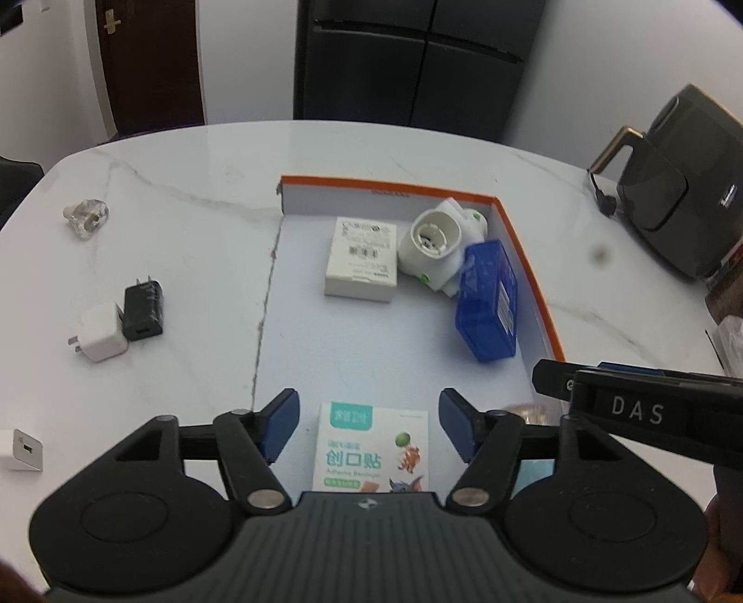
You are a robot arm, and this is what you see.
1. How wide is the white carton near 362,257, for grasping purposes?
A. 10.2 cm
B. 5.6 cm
B.
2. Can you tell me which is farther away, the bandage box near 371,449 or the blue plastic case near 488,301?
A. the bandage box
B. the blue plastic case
B.
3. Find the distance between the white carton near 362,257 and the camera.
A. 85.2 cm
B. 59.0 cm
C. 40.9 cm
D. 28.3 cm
D.
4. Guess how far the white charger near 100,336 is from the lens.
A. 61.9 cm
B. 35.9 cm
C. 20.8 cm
C.
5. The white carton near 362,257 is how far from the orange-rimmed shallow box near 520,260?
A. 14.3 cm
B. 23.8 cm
A.
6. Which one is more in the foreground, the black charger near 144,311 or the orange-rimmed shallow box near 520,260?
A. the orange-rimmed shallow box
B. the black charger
B.
